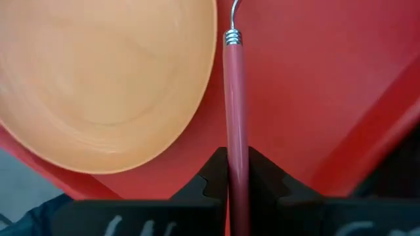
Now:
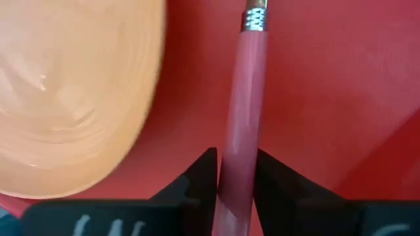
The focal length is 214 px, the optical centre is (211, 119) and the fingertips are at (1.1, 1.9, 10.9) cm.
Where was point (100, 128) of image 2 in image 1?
[149, 125]
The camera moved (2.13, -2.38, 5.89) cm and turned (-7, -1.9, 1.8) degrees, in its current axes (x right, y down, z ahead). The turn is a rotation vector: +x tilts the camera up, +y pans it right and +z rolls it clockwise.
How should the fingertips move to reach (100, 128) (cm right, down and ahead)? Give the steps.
Match in image 1: (149, 125)
Lens distortion: small
With the camera's turn undone = (149, 125) rotated by (7, 1.9, -1.8) degrees = (156, 101)
Disparity in x = 156 − 100 = 56 px
Pixels from centre = 156 − 211 = -55 px
Depth = (focal length × move right − pixels from centre × move ahead) / disparity = (214 × 2.13 − (-55) × 5.89) / 56 = (455.82 − (-323.95)) / 56 = 779.77 / 56 = 13.9 cm
Right of the camera = (x − centre x) × depth / focal length = (100 − 211) × 13.9 / 214 = -7.2 cm
Down from the camera = (y − centre y) × depth / focal length = (128 − 119) × 13.9 / 214 = 0.6 cm
From the fingertips = (right, down, depth) − fingertips = (-7.2, 0.6, 13.9) − (1.1, 1.9, 10.9) = (-8.3, -1.3, 3.0) cm
Between the fingers? no
